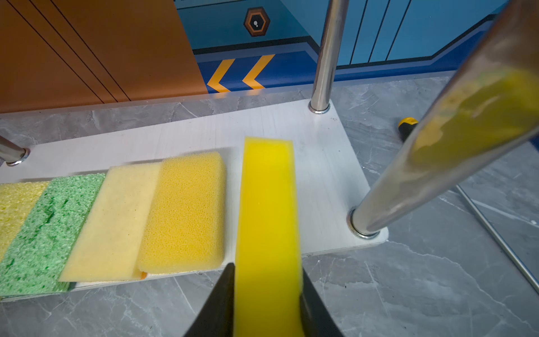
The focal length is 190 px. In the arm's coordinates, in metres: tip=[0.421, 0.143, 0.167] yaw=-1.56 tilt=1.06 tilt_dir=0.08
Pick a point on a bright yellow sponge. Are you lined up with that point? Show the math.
Bright yellow sponge: pixel (268, 204)
Where the gripper would land if lowered vertically: (261, 271)
Gap right in the image ≈ 0.006 m
Gap up in the image ≈ 0.021 m
Image right, in the arm's axes = (cos(yaw), sin(yaw)) = (cos(-1.56), sin(-1.56)) = (0.011, -1.000)
Image up, in the arm's axes = (-sin(yaw), cos(yaw)) = (1.000, 0.011)
Move = gap right × image right + gap up × image up = 0.006 × (0.011, -1.000) + 0.021 × (1.000, 0.011) = (0.021, -0.006) m
Target = tip + move = (0.421, 0.143) + (0.021, -0.006) = (0.442, 0.137) m
Distance to move = √(0.021² + (-0.006)²) = 0.022 m
Lined up (within 0.02 m)? 0.022 ≥ 0.02, so no
